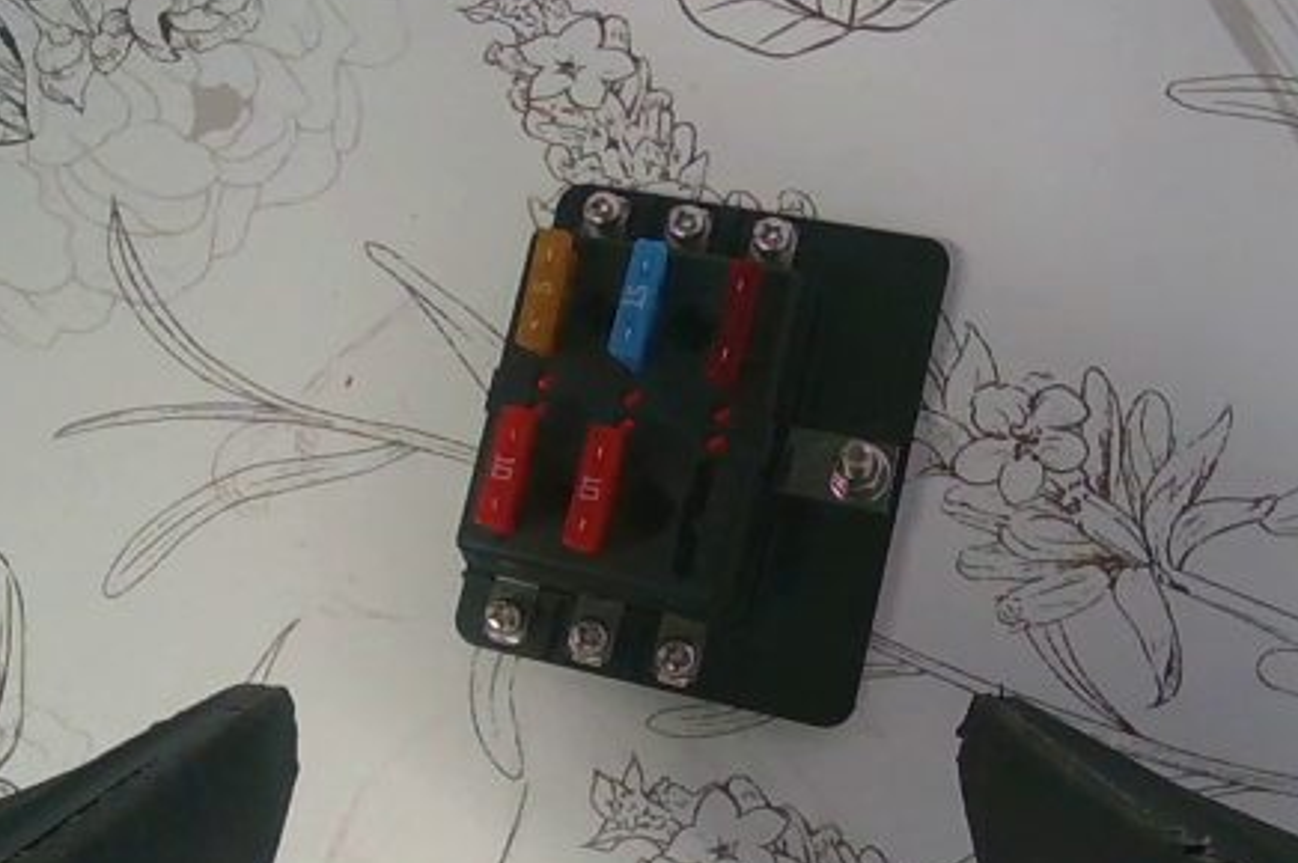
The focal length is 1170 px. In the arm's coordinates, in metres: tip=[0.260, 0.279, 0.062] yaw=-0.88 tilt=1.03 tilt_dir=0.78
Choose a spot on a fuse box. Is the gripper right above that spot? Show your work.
Fuse box: pixel (710, 376)
Going straight down, the gripper lands at: (660, 729)
Offset right in the picture ≈ 0.013 m
Offset up in the picture ≈ 0.053 m
Picture right, in the arm's axes = (cos(yaw), sin(yaw)) = (cos(-0.88), sin(-0.88)) = (0.637, -0.771)
Picture up, in the arm's axes = (-sin(yaw), cos(yaw)) = (0.771, 0.637)
Move = offset right × picture right + offset up × picture up = 0.013 × (0.637, -0.771) + 0.053 × (0.771, 0.637) = (0.049, 0.024) m
Target = tip + move = (0.260, 0.279) + (0.049, 0.024) = (0.309, 0.303) m
Length of the move = √(0.049² + 0.024²) = 0.055 m
Lined up (within 0.02 m)? 0.055 ≥ 0.02, so no
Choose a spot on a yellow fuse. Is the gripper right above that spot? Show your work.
Yellow fuse: pixel (552, 260)
Going straight down, the gripper lands at: (660, 729)
Offset right in the picture ≈ -0.013 m
Offset up in the picture ≈ 0.073 m
Picture right, in the arm's axes = (cos(yaw), sin(yaw)) = (cos(-0.88), sin(-0.88)) = (0.637, -0.771)
Picture up, in the arm's axes = (-sin(yaw), cos(yaw)) = (0.771, 0.637)
Move = offset right × picture right + offset up × picture up = -0.013 × (0.637, -0.771) + 0.073 × (0.771, 0.637) = (0.048, 0.057) m
Target = tip + move = (0.260, 0.279) + (0.048, 0.057) = (0.308, 0.336) m
Length of the move = √(0.048² + 0.057²) = 0.075 m
Lined up (within 0.02 m)? 0.075 ≥ 0.02, so no
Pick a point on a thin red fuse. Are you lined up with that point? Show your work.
Thin red fuse: pixel (584, 534)
Going straight down, the gripper lands at: (660, 729)
Offset right in the picture ≈ -0.006 m
Offset up in the picture ≈ 0.029 m
Picture right, in the arm's axes = (cos(yaw), sin(yaw)) = (cos(-0.88), sin(-0.88)) = (0.637, -0.771)
Picture up, in the arm's axes = (-sin(yaw), cos(yaw)) = (0.771, 0.637)
Move = offset right × picture right + offset up × picture up = -0.006 × (0.637, -0.771) + 0.029 × (0.771, 0.637) = (0.019, 0.023) m
Target = tip + move = (0.260, 0.279) + (0.019, 0.023) = (0.279, 0.302) m
Length of the move = √(0.019² + 0.023²) = 0.030 m
Lined up (within 0.02 m)? 0.030 ≥ 0.02, so no
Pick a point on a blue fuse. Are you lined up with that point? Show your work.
Blue fuse: pixel (629, 340)
Going straight down, the gripper lands at: (660, 729)
Offset right in the picture ≈ 0.000 m
Offset up in the picture ≈ 0.058 m
Picture right, in the arm's axes = (cos(yaw), sin(yaw)) = (cos(-0.88), sin(-0.88)) = (0.637, -0.771)
Picture up, in the arm's axes = (-sin(yaw), cos(yaw)) = (0.771, 0.637)
Move = offset right × picture right + offset up × picture up = 0.000 × (0.637, -0.771) + 0.058 × (0.771, 0.637) = (0.045, 0.037) m
Target = tip + move = (0.260, 0.279) + (0.045, 0.037) = (0.305, 0.316) m
Length of the move = √(0.045² + 0.037²) = 0.058 m
Lined up (within 0.02 m)? 0.058 ≥ 0.02, so no
